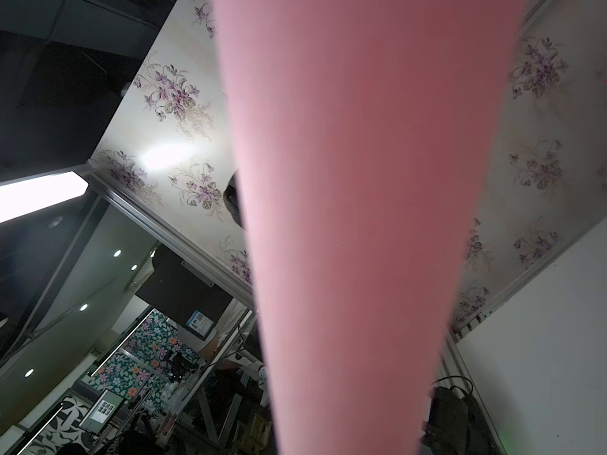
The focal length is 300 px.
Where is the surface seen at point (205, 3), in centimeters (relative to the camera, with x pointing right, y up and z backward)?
(-19.5, 42.2, -60.1)

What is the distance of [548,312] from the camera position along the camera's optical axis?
0.551m

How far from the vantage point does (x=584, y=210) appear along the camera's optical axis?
643 mm

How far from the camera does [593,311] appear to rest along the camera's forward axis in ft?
1.588

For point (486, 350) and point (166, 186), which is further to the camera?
point (166, 186)

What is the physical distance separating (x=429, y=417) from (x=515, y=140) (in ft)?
1.838

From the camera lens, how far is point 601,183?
2.032 ft

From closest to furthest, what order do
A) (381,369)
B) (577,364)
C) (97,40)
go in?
(381,369)
(577,364)
(97,40)

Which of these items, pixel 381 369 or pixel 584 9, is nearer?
pixel 381 369

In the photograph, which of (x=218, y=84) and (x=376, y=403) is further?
(x=218, y=84)

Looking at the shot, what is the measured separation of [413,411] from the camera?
6.1cm

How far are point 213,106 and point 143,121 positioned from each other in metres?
0.167

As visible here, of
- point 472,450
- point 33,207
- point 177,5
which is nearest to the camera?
point 472,450

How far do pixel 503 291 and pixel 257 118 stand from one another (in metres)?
0.872

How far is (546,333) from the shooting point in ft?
1.744

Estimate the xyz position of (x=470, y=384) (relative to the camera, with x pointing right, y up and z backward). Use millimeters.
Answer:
(349, -303, -600)

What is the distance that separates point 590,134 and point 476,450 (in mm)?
649

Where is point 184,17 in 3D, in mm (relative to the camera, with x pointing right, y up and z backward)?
(-241, 402, -615)

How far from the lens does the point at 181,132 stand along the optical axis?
70.4cm

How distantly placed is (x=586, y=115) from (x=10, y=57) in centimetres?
326.6

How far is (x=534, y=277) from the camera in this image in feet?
2.085

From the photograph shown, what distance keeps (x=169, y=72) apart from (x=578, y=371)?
93.1 centimetres

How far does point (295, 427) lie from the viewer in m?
0.065
